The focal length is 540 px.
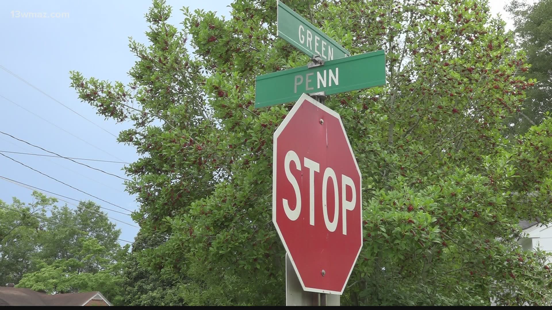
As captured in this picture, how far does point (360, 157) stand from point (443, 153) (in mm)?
3183

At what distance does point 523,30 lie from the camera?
2988 cm

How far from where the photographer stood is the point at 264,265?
848cm

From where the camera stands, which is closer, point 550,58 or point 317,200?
point 317,200

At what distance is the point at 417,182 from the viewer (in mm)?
8906

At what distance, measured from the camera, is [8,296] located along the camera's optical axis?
34188 millimetres

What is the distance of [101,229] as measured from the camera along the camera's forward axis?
6419 cm

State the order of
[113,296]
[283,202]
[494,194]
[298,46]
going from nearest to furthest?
1. [283,202]
2. [298,46]
3. [494,194]
4. [113,296]

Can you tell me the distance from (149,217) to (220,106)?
3542mm

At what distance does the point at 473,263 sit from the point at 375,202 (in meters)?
2.87

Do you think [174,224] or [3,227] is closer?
[174,224]

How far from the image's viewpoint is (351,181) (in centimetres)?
310

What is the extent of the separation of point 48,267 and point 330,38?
4911 centimetres

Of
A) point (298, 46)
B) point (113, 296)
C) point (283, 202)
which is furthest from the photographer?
point (113, 296)

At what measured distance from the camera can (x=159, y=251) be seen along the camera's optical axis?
9.41 metres

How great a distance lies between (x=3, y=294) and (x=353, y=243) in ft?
122

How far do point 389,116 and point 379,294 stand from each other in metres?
3.61

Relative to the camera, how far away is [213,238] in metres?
8.05

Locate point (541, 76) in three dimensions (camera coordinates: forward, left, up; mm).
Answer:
(28516, -14071, 4182)

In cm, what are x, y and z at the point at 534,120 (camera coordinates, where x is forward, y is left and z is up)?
(2823, -1355, 179)

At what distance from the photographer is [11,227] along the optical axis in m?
54.5

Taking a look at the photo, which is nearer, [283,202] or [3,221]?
[283,202]

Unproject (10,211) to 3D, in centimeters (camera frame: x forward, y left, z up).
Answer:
(5306, 2615, -557)
